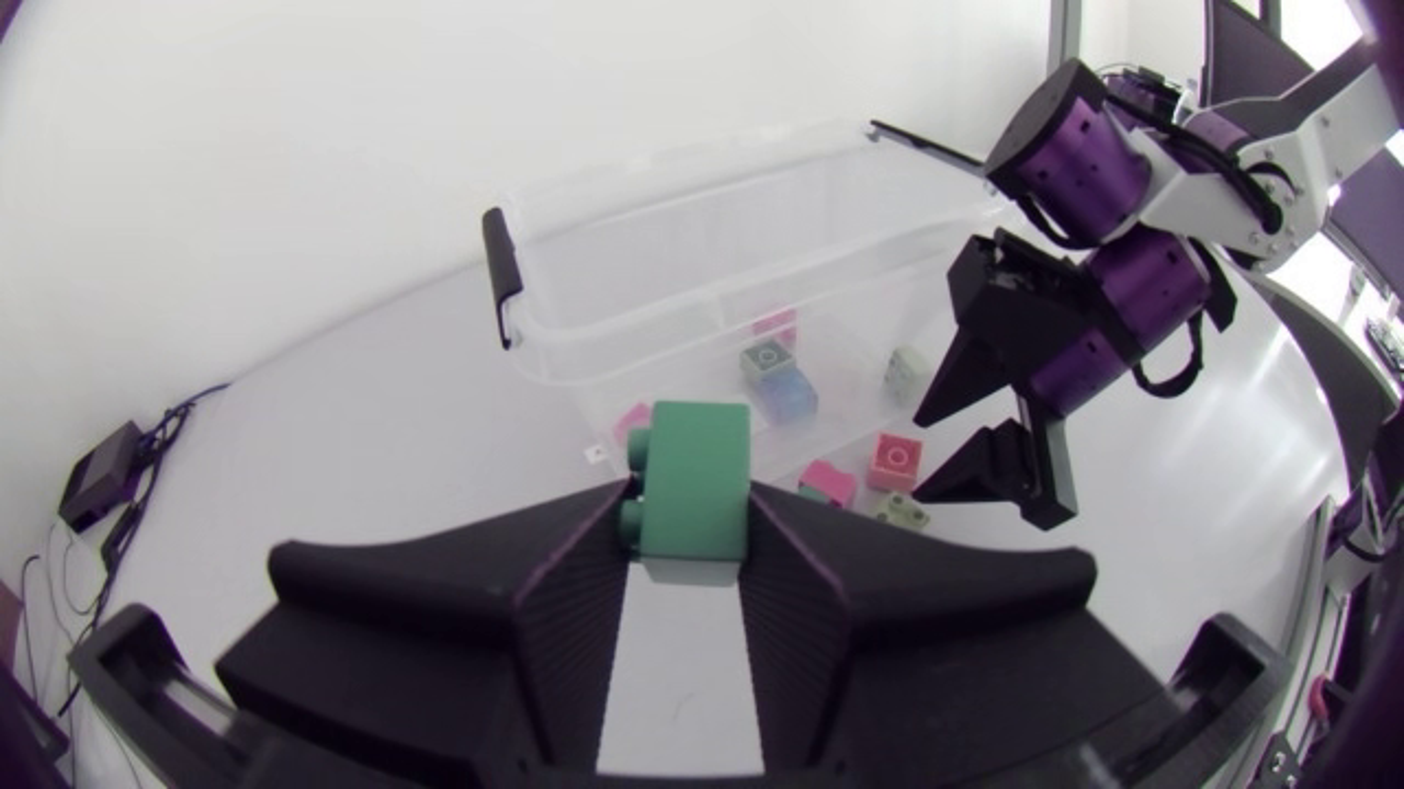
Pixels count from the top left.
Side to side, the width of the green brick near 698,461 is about 20 mm.
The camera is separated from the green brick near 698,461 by 93 mm.
